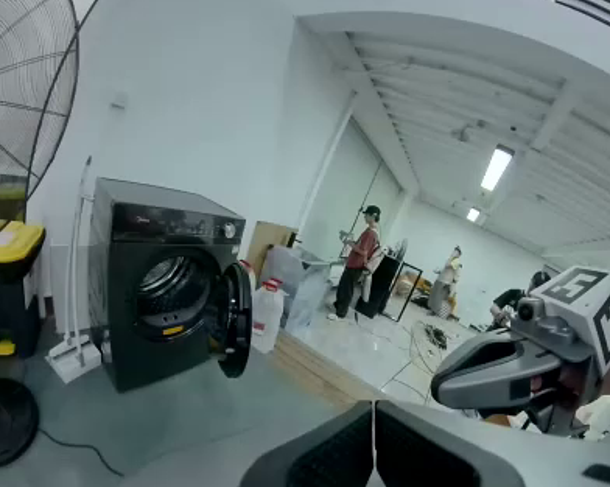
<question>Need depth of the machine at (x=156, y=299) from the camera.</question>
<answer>about 43.3 inches</answer>
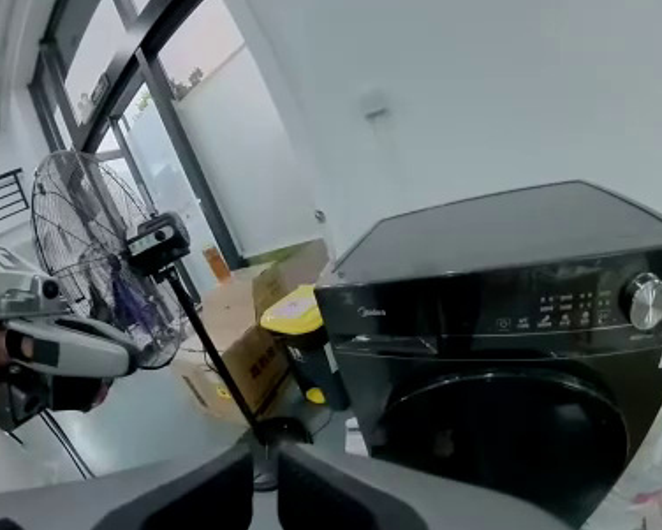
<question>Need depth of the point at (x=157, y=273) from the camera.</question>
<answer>about 29.8 inches</answer>
